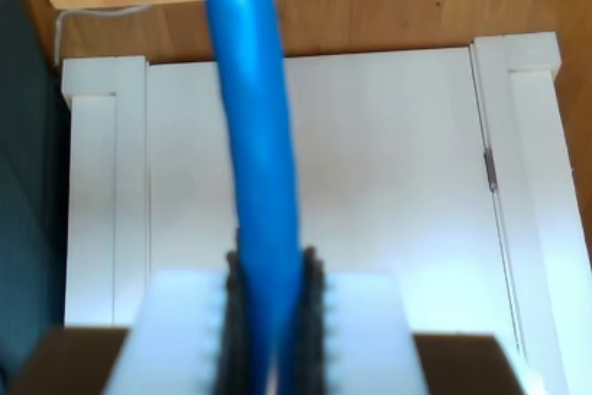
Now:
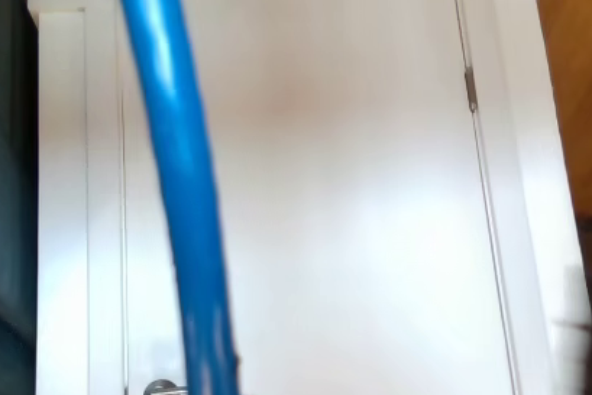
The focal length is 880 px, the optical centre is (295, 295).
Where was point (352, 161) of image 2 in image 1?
[374, 238]
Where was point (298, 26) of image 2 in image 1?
[322, 109]
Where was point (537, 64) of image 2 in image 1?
[556, 145]
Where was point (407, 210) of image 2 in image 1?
[428, 287]
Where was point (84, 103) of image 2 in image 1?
[113, 182]
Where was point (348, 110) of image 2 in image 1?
[369, 189]
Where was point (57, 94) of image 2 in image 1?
[87, 174]
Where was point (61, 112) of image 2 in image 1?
[91, 191]
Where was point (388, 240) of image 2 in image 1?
[410, 317]
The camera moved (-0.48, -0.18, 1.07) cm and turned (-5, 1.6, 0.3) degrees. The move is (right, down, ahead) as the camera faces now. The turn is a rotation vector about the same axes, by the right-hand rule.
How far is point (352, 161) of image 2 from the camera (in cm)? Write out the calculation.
Match in image 1: (374, 238)
Lens distortion: small
Without the rotation = (374, 238) rotated by (5, -1.6, -0.3) degrees = (349, 160)
Disparity in x = 349 - 352 = -3 px, too small to triangulate
Depth ~ 154.8 cm
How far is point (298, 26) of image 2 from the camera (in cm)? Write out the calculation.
Match in image 1: (322, 109)
Lens distortion: small
Without the rotation = (322, 109) rotated by (5, -1.6, -0.3) degrees = (297, 27)
Disparity in x = 297 - 298 = -1 px, too small to triangulate
Depth ~ 163.4 cm
